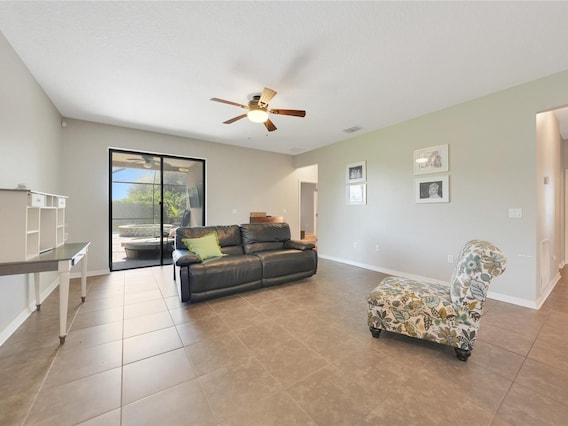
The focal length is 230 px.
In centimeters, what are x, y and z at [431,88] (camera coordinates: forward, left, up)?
(294, -190, 160)

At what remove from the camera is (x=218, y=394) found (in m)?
1.50

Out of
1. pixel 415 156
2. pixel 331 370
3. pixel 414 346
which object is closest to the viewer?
pixel 331 370

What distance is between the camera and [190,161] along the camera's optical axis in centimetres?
535

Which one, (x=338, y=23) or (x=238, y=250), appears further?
(x=238, y=250)

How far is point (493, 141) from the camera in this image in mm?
3048

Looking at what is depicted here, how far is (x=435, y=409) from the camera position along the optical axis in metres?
1.36

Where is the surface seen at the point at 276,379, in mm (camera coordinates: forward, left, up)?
(1627, 50, -1166)

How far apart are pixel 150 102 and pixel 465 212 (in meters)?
4.86

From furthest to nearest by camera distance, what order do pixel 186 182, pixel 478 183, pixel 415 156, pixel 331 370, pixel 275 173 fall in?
pixel 275 173, pixel 186 182, pixel 415 156, pixel 478 183, pixel 331 370

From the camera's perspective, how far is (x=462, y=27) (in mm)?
1952

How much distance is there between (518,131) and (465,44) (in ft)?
4.98

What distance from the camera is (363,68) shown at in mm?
2548

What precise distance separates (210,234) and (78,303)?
1.77 m

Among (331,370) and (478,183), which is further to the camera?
(478,183)

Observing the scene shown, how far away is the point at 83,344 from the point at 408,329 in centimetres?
284

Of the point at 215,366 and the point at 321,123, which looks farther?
the point at 321,123

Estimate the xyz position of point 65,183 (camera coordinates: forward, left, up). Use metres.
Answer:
(4.09, 3.78, 0.51)

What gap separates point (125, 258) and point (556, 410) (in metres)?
5.96

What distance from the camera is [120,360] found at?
186 centimetres

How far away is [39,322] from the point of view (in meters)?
2.45

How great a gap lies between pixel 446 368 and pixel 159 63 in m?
3.84

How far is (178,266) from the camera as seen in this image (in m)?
2.86
